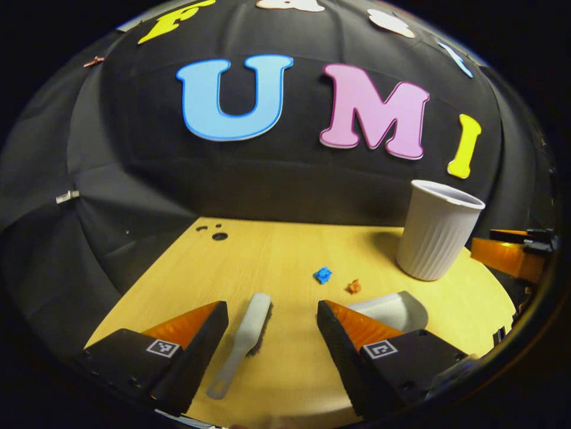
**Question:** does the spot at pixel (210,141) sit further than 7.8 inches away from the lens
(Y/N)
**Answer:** Y

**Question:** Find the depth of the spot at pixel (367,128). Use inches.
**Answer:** It's roughly 18.4 inches from the lens.

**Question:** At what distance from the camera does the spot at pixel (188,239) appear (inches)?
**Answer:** Approximately 22.1 inches.

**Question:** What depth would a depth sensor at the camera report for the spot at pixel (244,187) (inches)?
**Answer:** 23.5 inches or so.

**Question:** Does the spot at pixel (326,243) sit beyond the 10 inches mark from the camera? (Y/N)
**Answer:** Y

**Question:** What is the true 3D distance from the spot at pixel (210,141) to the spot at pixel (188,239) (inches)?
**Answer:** They're about 14.1 inches apart.

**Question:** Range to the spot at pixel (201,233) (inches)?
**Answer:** Maybe 23.5 inches.

